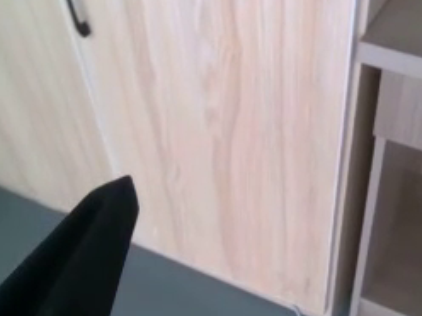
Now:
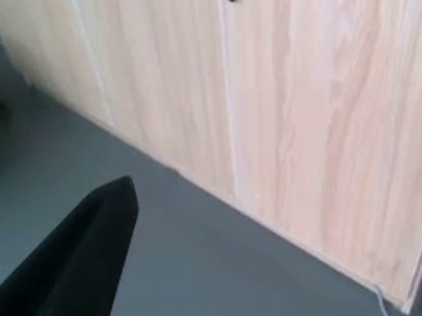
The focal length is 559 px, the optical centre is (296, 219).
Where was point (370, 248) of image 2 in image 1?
[278, 269]
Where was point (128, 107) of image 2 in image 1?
[1, 155]
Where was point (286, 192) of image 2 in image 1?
[184, 224]
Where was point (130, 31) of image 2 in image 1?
out of view
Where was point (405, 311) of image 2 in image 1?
out of view
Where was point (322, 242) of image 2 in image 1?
[230, 268]
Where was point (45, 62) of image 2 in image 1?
out of view
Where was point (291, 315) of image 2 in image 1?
out of view
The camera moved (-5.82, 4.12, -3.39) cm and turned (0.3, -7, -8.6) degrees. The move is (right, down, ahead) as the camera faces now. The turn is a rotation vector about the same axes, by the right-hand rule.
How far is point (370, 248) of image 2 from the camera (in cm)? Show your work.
Match in image 1: (278, 269)
Lens distortion: small
Without the rotation = (278, 269) rotated by (-0.3, 7, 8.6) degrees = (339, 274)
Shift in x = 339 - 370 = -31 px
Pixels from centre = 339 - 296 = 43 px
Depth = (focal length * move right - pixels from centre * move ahead) / shift = (559 * (-5.82) - 43 * (-3.39)) / (-31) = (-3253.38 - (-145.77)) / (-31) = -3107.61 / (-31) = 100.2 cm
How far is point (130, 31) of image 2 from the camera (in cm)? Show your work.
Match in image 1: out of view, so can't triangulate
Depth by eye ~ 99.6 cm
